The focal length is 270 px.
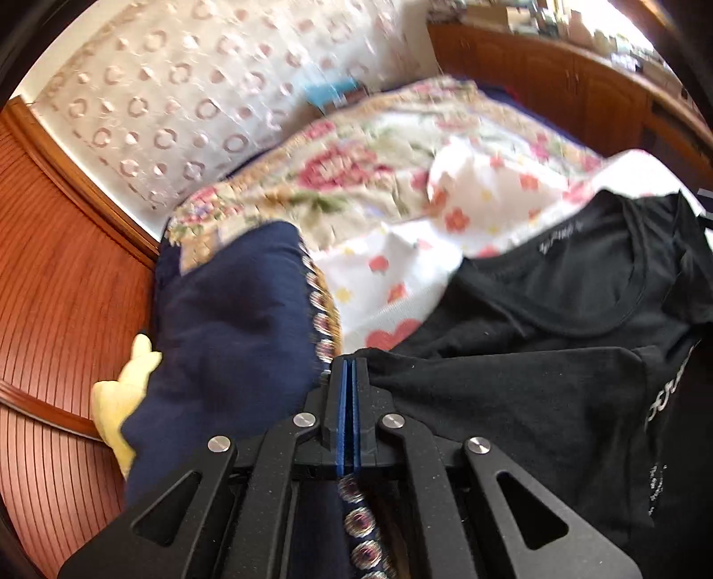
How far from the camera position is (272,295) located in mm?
141

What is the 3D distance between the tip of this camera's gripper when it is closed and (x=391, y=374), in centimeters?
2.3

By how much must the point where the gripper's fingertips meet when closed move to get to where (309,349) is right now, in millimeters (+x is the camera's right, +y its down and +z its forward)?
(-20, -10, 4)

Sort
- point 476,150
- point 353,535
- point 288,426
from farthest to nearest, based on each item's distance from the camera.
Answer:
1. point 476,150
2. point 353,535
3. point 288,426

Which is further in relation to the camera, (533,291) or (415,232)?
(415,232)

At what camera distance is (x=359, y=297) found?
0.453m

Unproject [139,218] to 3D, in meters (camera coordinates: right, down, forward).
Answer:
(-1.459, -0.569, 1.444)

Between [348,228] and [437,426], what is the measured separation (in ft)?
1.807

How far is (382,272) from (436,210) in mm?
218

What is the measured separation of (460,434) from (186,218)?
3.577ft

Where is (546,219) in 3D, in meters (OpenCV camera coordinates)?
(0.181, -0.075, 0.201)

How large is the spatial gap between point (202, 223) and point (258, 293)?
0.892 m

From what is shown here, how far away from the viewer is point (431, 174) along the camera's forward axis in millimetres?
595

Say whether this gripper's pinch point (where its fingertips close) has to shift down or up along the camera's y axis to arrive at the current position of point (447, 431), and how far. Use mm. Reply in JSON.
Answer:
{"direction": "down", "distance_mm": 32}

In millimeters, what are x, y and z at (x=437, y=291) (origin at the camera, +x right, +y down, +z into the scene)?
(68, -7, 208)

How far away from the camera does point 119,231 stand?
71.0cm

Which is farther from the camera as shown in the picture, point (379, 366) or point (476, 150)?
point (476, 150)

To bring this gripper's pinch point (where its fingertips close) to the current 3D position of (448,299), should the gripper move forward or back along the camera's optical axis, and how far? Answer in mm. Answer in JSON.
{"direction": "forward", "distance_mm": 66}

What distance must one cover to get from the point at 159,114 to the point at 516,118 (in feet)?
5.772

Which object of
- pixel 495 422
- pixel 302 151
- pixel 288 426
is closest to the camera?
pixel 288 426

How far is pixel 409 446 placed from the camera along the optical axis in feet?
0.214

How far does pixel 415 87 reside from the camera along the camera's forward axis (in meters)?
0.906

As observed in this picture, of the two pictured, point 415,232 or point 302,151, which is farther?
point 302,151

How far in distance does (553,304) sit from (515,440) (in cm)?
10.8

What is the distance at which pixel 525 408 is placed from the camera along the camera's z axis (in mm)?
118

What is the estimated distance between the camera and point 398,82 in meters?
1.403

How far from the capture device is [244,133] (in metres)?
1.374
